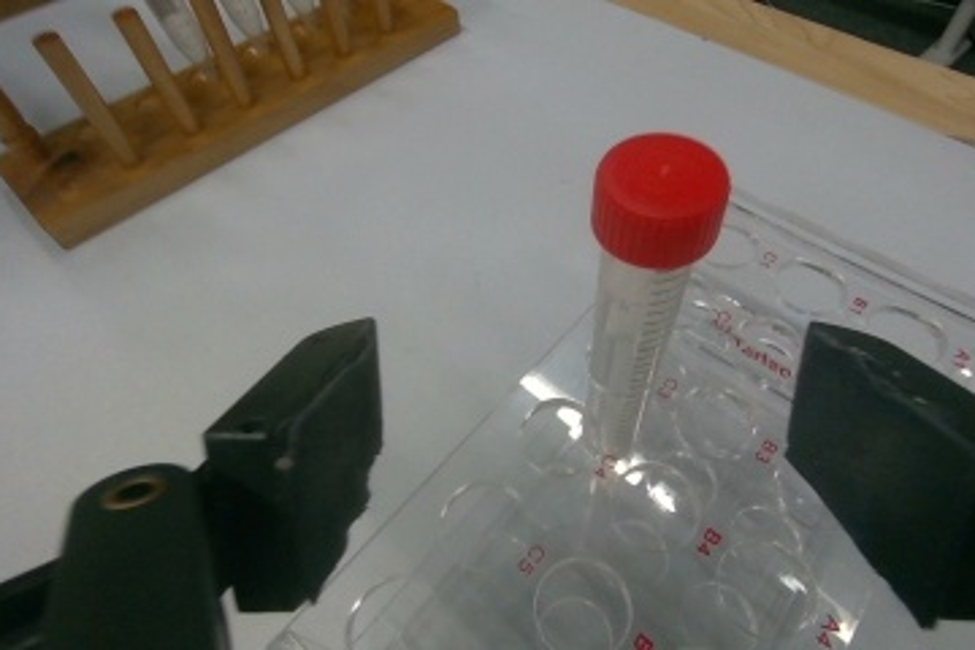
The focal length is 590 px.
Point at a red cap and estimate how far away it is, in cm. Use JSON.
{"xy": [662, 190], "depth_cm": 8.7}
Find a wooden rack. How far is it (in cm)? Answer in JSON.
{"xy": [90, 169], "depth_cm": 26.8}
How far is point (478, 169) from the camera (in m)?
0.28
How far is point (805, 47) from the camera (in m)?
0.37
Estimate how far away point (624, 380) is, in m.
0.12
